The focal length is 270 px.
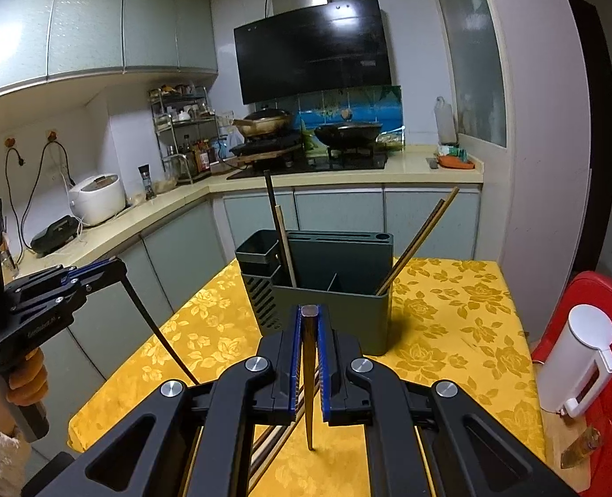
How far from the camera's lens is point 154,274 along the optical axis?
94.2 cm

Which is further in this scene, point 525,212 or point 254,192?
point 254,192

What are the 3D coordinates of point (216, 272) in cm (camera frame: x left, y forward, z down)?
(45.7, 132.7, 12.1)

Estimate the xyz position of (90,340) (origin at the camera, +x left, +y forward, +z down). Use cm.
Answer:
(70.8, 64.1, 30.1)

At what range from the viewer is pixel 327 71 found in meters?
1.189

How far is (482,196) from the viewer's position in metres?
0.842

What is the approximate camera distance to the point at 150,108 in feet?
3.940

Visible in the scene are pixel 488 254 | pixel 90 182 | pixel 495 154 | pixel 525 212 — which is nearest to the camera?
pixel 525 212

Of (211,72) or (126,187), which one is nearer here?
(126,187)

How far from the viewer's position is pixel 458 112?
1131 millimetres

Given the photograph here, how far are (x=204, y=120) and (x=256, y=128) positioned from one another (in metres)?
0.512

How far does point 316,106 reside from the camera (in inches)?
55.57

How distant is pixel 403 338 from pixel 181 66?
5.376 feet

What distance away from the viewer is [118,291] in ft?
2.533

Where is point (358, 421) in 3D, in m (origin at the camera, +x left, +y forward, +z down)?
(-0.014, 0.063, 0.047)

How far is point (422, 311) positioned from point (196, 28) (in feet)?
6.170

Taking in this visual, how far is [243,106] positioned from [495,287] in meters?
1.663

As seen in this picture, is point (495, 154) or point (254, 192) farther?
point (254, 192)

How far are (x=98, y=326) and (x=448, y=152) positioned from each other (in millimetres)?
1657

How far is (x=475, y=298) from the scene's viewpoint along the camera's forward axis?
1.403ft

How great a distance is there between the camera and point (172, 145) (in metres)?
1.349

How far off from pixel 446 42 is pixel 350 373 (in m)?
1.628

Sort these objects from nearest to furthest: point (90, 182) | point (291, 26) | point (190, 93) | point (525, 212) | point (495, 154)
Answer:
point (525, 212)
point (495, 154)
point (90, 182)
point (291, 26)
point (190, 93)
